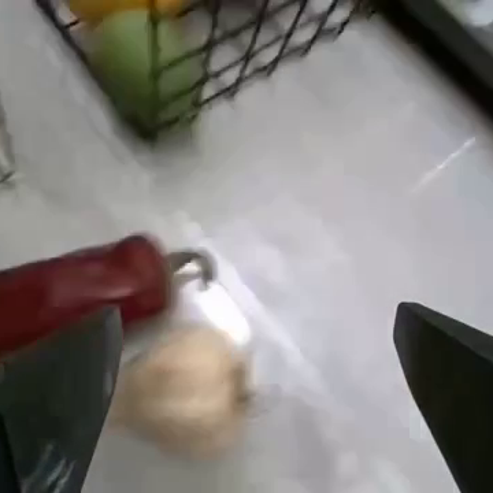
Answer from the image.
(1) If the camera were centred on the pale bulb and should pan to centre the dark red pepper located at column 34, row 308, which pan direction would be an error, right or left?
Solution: Right
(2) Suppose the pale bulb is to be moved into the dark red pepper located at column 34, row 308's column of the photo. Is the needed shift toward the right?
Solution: No
